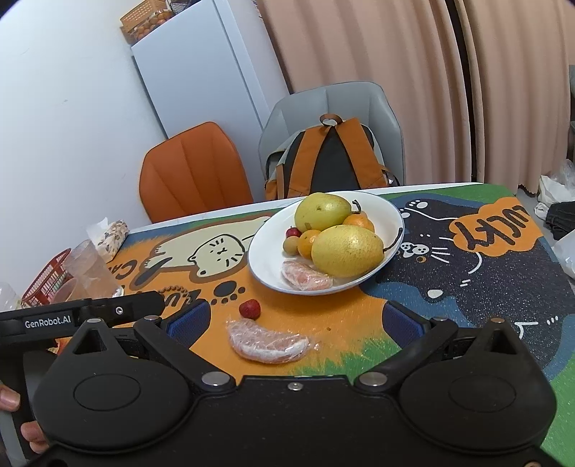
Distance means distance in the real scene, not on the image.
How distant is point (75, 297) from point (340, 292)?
41.3cm

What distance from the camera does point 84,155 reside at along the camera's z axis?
0.756 meters

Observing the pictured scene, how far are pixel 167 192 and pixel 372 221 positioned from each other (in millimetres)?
1000

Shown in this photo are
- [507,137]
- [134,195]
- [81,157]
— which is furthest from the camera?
[507,137]

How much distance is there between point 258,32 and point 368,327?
135.4cm

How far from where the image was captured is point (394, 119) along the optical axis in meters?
0.661

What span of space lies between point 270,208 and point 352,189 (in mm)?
248

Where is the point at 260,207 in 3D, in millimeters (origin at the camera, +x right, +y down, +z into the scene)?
(-71, -61, 548)

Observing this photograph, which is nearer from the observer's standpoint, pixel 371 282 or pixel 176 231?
pixel 371 282

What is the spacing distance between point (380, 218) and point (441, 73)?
1260 millimetres

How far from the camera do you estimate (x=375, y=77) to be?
118.7 cm

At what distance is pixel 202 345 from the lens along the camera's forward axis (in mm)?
301

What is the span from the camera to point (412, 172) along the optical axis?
4.815 feet

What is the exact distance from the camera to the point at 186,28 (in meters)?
0.800

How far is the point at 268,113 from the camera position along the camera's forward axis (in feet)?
3.347

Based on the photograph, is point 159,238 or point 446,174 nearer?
point 159,238

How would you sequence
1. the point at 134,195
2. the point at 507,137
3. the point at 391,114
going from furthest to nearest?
the point at 507,137 > the point at 134,195 > the point at 391,114

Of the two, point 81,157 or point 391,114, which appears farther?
point 81,157

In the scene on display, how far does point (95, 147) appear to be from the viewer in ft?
2.620

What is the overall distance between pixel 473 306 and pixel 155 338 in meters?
0.284

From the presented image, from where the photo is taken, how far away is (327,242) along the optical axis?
0.294m

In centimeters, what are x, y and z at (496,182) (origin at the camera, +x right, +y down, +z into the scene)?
(128.0, -34.4, 132.0)

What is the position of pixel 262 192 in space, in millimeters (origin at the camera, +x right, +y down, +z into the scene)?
(-145, -201, 1194)
